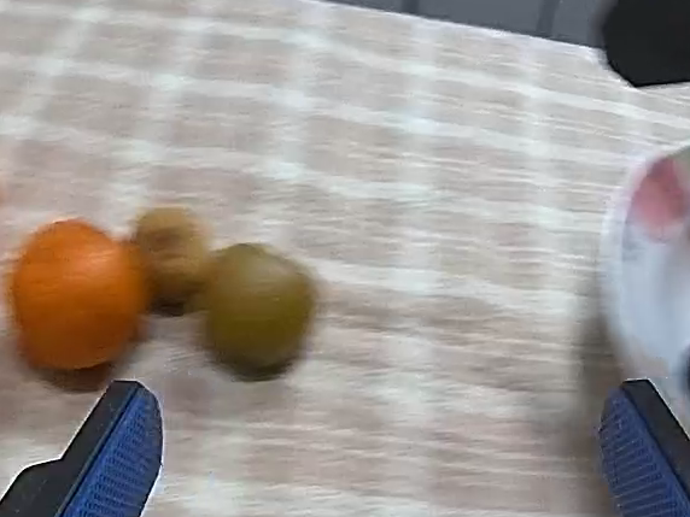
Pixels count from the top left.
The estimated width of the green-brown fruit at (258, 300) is three centimetres.
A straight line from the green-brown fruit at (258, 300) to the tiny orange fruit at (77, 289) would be five centimetres long.
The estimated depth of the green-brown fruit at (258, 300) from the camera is nineteen centimetres.
